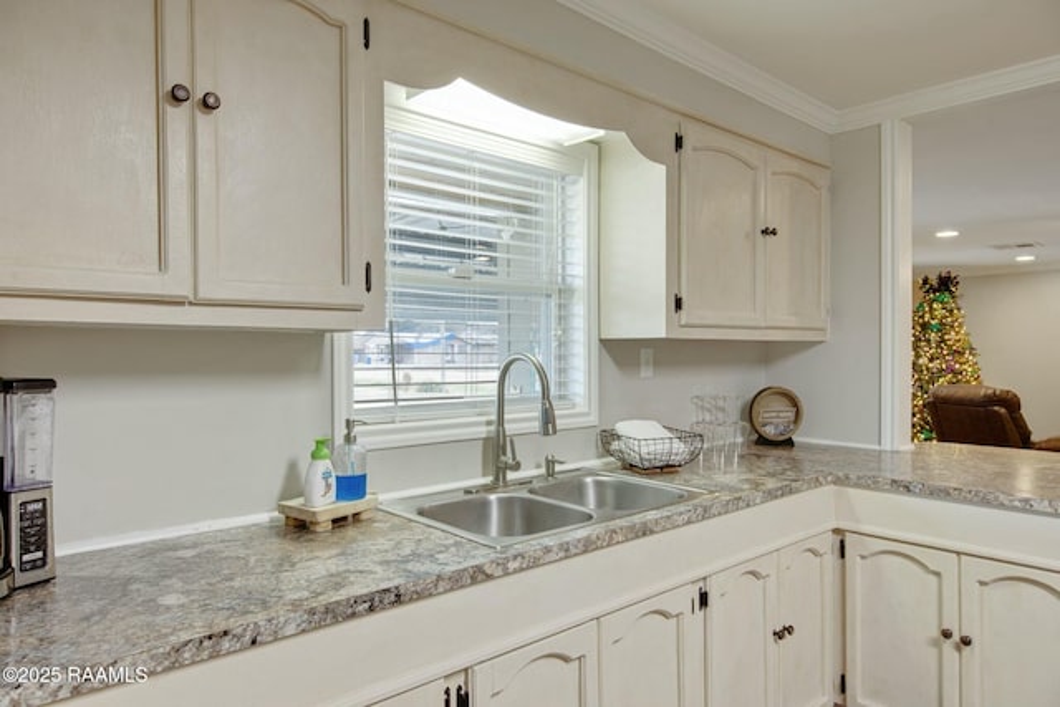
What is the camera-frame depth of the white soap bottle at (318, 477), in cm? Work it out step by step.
Opposite edges: (321, 437), (318, 507)
Physical size across the view ≈ 15.8 cm
Apparent size = √((321 - 318)² + (507 - 437)²) = 70 px
Focal length ≈ 690 px
Distance = focal length · physical size / apparent size = 690 · 15.8 / 70 = 155.7 cm
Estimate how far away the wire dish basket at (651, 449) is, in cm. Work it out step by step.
Opposite edges: (602, 448), (703, 444)
Physical size across the view ≈ 32.6 cm
Apparent size = √((703 - 602)² + (448 - 444)²) = 101 px
Distance = focal length · physical size / apparent size = 690 · 32.6 / 101 = 222.7 cm
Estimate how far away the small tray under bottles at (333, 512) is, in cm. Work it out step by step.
Opposite edges: (278, 512), (377, 507)
Physical size across the view ≈ 22.3 cm
Apparent size = √((377 - 278)² + (512 - 507)²) = 99 px
Distance = focal length · physical size / apparent size = 690 · 22.3 / 99 = 155.4 cm
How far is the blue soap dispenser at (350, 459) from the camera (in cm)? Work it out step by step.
Opposite edges: (348, 418), (352, 501)
Physical size across the view ≈ 19.9 cm
Apparent size = √((352 - 348)² + (501 - 418)²) = 83 px
Distance = focal length · physical size / apparent size = 690 · 19.9 / 83 = 165.4 cm
